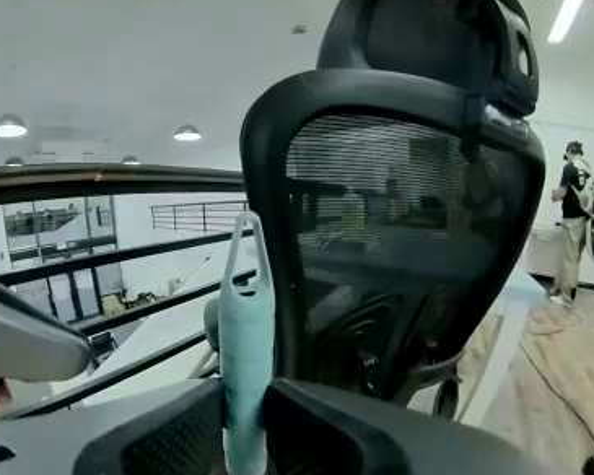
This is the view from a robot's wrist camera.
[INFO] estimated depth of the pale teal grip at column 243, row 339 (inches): 3.7
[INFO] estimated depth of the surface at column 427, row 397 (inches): 13.1
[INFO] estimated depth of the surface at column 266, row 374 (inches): 3.9
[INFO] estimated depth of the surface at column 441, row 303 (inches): 15.8
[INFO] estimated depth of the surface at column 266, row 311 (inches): 4.0
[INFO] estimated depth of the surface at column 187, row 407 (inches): 2.8
